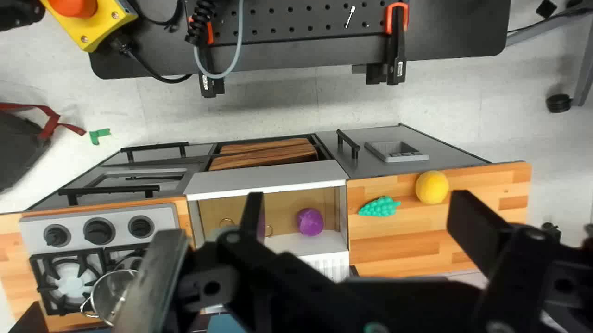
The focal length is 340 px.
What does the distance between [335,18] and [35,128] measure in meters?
1.109

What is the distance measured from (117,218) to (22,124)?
2.285 ft

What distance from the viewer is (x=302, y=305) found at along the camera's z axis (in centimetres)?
7.8

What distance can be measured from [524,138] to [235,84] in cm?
117.7

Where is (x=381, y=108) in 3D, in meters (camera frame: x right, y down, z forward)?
(0.325, -0.228, 1.309)

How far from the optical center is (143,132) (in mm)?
1217

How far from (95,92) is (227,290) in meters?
1.271

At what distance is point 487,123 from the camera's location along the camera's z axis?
53.44 inches

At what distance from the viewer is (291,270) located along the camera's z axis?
0.295 feet

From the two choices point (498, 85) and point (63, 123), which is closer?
point (63, 123)

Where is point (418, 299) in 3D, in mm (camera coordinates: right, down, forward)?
(31, 34, 88)

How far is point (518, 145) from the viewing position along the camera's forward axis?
4.584 feet

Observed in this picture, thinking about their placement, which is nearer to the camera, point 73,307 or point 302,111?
point 73,307

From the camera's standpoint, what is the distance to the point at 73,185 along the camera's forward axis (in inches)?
32.67

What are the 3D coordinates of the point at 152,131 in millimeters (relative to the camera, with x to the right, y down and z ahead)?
(-520, -131, 1220)

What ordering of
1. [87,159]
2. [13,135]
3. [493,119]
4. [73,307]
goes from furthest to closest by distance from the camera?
[493,119] > [87,159] > [13,135] > [73,307]

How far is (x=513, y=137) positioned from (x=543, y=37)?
15.13 inches

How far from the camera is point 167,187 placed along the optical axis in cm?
79.3

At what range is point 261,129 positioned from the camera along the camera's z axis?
4.185 feet

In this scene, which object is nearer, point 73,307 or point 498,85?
point 73,307

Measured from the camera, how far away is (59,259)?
703mm

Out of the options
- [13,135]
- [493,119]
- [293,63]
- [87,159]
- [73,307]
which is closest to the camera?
[293,63]

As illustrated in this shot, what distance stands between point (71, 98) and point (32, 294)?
27.15 inches
